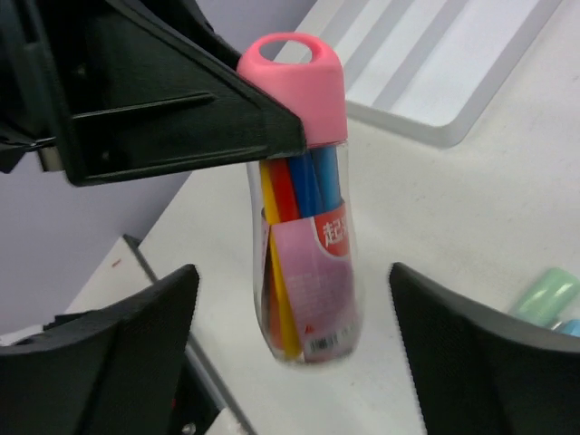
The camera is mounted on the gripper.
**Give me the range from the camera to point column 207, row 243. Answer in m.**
0.519

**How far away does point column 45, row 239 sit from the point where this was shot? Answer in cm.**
56.1

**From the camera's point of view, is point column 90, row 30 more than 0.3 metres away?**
no

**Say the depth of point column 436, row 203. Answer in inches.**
13.9

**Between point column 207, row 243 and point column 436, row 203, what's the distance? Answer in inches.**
12.6

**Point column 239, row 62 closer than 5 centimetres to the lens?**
no

